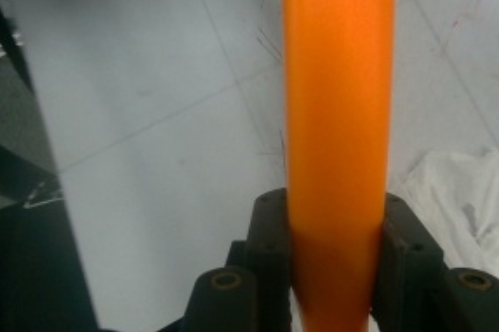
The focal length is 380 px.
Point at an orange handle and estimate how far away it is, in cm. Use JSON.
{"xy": [338, 21], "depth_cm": 7.3}
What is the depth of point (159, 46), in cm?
19.6
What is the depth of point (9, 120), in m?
0.92
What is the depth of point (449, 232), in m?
0.16
